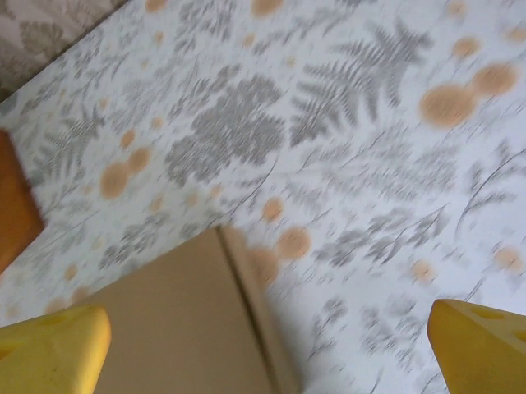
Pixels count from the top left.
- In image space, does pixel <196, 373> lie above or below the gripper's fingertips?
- Below.
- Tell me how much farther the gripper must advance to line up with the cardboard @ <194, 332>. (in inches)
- About 4.8 inches.
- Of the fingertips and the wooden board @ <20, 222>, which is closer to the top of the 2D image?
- The wooden board @ <20, 222>.
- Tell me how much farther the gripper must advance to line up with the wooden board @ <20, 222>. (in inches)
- About 11.5 inches.
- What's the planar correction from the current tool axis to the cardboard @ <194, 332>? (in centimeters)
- Left: 5.9 centimeters, then down: 14.1 centimeters.
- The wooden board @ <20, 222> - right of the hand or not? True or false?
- False.
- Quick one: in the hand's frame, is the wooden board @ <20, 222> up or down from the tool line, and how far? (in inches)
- Down: 5.2 inches.
